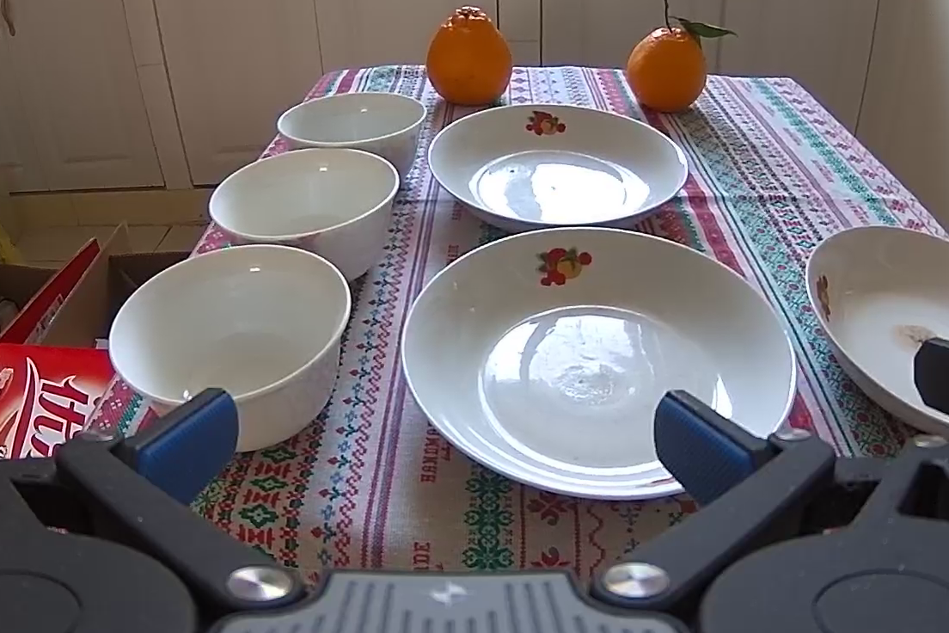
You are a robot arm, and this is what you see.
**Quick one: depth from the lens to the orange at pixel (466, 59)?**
21.8 in.

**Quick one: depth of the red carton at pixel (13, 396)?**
18.1 in.

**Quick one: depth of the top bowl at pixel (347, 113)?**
18.9 in.

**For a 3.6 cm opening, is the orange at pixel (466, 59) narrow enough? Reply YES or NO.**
NO.

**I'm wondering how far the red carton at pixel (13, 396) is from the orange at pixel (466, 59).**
19.9 in.

